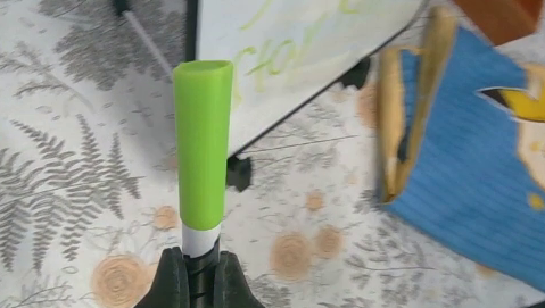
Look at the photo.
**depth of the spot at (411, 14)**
46.9 cm

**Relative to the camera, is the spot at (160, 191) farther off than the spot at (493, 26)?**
no

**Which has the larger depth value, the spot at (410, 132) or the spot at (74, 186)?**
the spot at (410, 132)

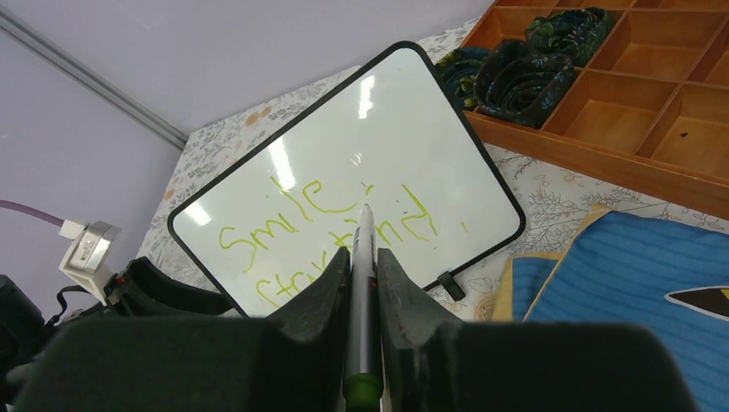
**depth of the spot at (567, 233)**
35.7 cm

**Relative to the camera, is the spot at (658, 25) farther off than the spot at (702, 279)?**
yes

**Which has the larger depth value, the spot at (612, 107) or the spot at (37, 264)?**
the spot at (37, 264)

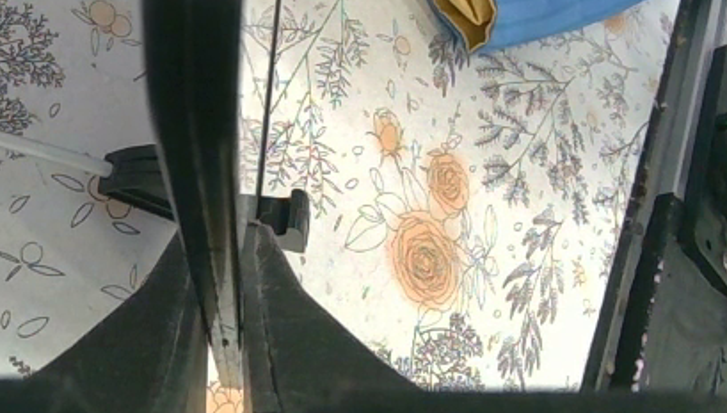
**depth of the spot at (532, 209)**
38.9 cm

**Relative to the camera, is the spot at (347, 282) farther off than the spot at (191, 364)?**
yes

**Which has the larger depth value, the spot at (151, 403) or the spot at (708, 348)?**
the spot at (708, 348)

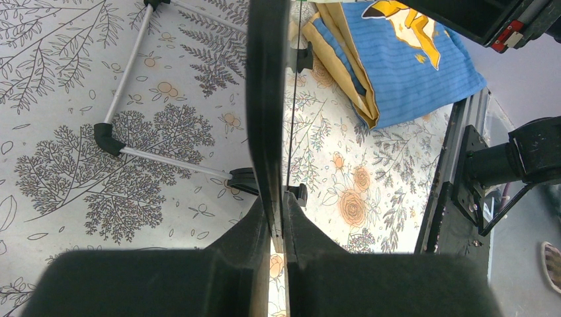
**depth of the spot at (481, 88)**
62.4 cm

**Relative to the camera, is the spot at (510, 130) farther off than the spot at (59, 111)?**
yes

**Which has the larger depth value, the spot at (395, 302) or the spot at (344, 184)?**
the spot at (344, 184)

